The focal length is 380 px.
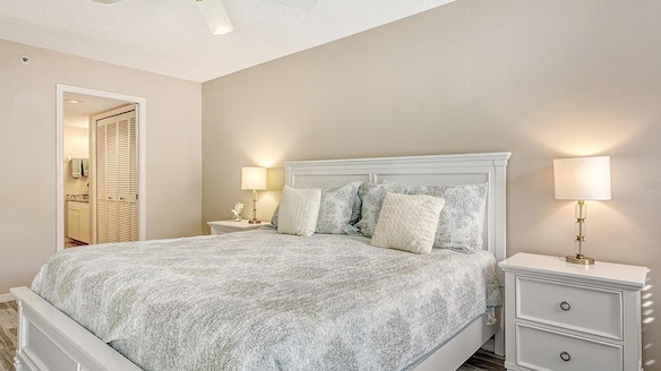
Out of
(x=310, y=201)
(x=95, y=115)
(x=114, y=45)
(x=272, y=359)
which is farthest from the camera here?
(x=95, y=115)

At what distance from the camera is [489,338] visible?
2544 millimetres

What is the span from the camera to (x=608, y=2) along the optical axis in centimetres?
227

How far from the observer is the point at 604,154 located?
229cm

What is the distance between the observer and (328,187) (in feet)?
11.8

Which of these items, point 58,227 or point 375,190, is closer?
point 375,190

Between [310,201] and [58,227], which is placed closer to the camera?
[310,201]

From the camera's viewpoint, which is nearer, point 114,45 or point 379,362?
point 379,362

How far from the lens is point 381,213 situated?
2.58 meters

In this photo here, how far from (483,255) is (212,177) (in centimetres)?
362

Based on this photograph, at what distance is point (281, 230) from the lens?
3.16m

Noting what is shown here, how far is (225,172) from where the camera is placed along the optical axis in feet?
15.8

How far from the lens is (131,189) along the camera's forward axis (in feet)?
16.0

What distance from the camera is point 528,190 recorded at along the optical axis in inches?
101

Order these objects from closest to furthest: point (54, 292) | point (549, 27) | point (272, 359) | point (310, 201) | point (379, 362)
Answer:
point (272, 359), point (379, 362), point (54, 292), point (549, 27), point (310, 201)

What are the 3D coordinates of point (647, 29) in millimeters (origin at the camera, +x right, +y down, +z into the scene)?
(1747, -858, 2166)

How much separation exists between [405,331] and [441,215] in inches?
42.7

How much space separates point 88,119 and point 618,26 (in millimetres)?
7104

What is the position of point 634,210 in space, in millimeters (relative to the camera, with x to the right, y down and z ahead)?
(1698, 142, 2199)

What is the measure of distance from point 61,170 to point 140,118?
105 centimetres

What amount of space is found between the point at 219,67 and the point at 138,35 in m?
1.07

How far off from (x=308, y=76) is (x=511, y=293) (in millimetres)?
2692

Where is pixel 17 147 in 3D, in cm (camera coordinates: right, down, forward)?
(-302, -37, 359)
